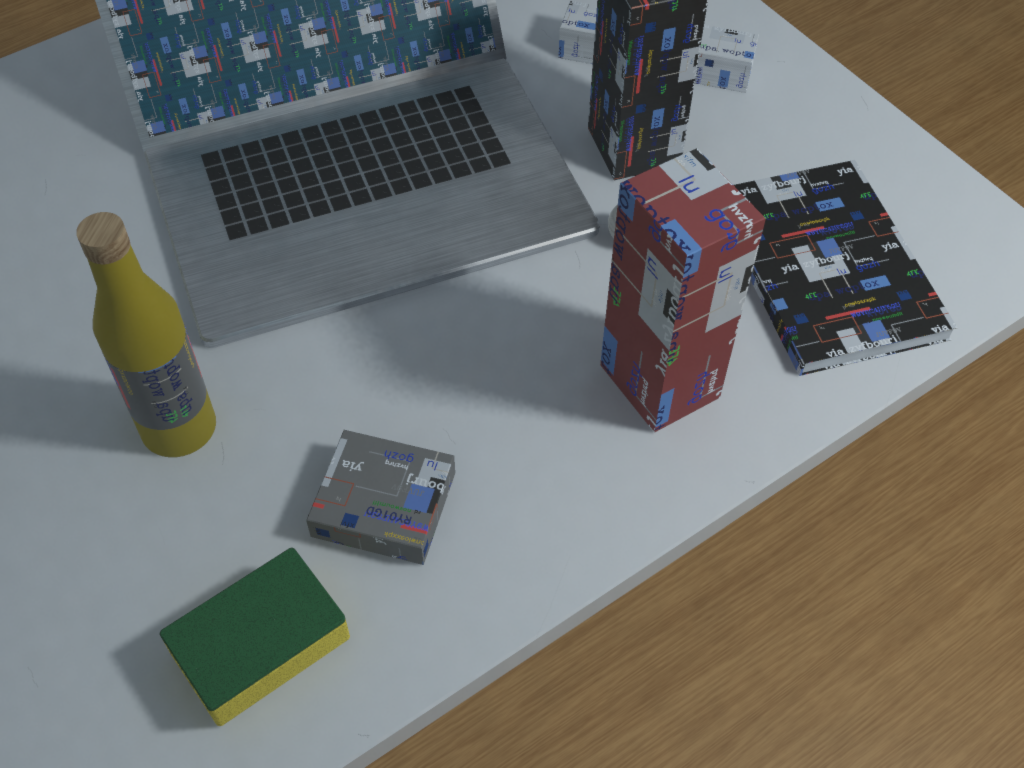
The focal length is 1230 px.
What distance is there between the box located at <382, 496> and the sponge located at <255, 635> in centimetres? 13.9
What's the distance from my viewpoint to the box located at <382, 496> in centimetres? 91.4
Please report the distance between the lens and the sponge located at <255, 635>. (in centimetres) 84.2
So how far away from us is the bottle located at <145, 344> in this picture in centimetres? 85.0
